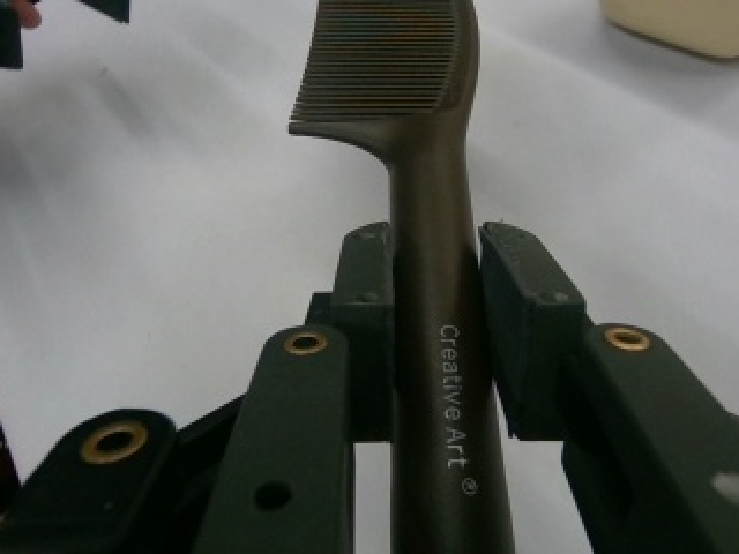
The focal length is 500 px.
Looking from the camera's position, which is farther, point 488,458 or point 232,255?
point 232,255

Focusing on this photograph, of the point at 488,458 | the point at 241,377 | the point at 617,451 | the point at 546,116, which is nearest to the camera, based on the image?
the point at 617,451

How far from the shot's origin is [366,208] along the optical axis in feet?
0.719

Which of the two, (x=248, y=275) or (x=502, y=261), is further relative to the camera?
(x=248, y=275)

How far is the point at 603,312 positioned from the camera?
0.545 ft

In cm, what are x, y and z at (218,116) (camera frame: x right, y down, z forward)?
(-8.3, -8.9, 28.3)

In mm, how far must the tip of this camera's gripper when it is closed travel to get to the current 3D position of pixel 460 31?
88

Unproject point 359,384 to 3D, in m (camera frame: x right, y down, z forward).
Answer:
(-0.002, 0.017, 0.079)

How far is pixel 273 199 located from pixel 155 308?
2.78 inches

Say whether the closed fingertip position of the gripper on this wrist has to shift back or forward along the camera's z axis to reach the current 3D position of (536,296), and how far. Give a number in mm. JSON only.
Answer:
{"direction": "back", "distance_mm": 37}

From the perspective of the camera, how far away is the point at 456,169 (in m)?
0.111

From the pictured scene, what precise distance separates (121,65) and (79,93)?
0.032 meters

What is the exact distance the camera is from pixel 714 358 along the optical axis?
0.148 metres

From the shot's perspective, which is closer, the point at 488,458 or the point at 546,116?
the point at 488,458

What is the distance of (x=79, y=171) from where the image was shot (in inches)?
11.49

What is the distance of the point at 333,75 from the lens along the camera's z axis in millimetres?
132

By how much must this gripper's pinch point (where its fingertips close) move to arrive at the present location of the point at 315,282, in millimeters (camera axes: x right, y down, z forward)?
(-38, -4, 95)

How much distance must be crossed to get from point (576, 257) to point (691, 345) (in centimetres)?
4.7

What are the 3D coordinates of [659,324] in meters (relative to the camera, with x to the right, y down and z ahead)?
(0.095, 0.016, 0.158)

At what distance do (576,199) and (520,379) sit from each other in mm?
136

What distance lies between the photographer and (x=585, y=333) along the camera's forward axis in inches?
2.84

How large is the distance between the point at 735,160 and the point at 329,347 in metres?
0.188

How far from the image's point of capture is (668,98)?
0.203m

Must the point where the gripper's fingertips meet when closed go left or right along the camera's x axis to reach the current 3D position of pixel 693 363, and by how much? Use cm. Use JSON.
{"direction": "right", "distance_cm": 8.5}

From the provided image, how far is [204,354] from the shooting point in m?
0.205

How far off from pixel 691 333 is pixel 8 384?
10.70 inches

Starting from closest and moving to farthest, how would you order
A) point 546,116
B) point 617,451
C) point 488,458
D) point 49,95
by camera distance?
point 617,451 < point 488,458 < point 546,116 < point 49,95
